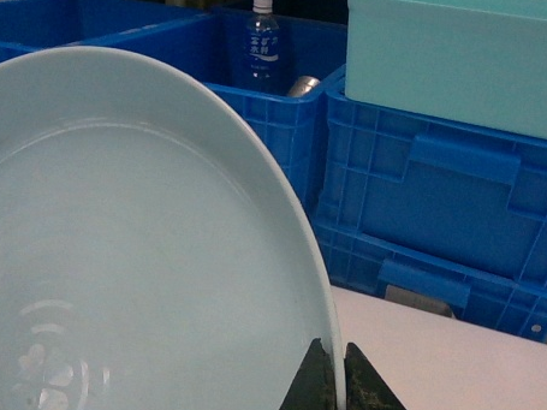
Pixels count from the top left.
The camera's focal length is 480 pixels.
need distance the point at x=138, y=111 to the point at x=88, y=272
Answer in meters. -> 0.047
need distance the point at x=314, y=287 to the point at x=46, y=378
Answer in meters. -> 0.087
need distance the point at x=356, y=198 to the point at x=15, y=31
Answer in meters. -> 0.708
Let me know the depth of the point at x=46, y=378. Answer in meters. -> 0.131
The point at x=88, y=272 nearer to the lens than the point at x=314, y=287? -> No
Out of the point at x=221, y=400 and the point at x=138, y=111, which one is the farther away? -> point at x=138, y=111
